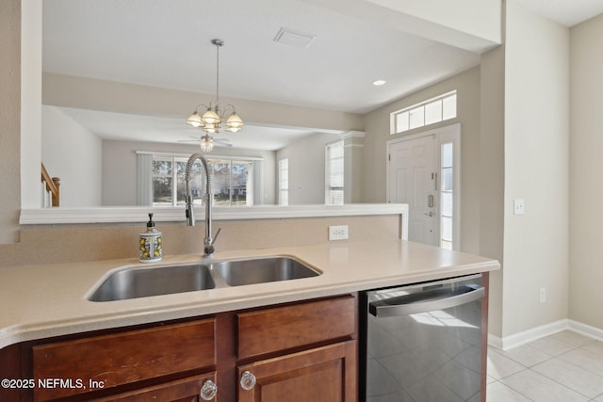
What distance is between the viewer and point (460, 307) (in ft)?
3.95

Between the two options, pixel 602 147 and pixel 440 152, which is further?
pixel 440 152

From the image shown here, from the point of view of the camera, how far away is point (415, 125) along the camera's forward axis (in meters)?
4.05

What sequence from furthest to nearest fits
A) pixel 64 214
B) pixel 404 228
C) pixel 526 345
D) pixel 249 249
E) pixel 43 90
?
pixel 43 90 → pixel 526 345 → pixel 404 228 → pixel 249 249 → pixel 64 214

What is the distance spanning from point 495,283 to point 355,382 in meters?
1.88

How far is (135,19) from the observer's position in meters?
2.37

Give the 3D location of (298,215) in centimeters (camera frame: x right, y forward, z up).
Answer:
(-2, 166, -8)

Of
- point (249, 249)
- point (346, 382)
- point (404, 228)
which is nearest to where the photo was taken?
point (346, 382)

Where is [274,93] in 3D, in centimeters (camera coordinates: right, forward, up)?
(-37, 411, 148)

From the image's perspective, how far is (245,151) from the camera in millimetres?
8836

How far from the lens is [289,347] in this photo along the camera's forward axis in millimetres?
934

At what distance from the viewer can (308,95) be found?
4184 millimetres

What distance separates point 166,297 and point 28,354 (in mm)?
306

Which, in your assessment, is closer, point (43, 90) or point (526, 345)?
point (526, 345)

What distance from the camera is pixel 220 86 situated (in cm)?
383

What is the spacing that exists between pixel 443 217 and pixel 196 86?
3477mm

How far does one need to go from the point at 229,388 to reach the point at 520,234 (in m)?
2.48

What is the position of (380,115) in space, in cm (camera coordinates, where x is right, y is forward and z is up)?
(124, 469, 135)

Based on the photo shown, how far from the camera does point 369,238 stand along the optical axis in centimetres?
184

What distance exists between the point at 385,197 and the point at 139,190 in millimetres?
6366

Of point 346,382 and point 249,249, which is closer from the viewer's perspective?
point 346,382

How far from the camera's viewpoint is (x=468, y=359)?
4.10 feet

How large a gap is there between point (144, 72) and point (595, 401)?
4.65 meters
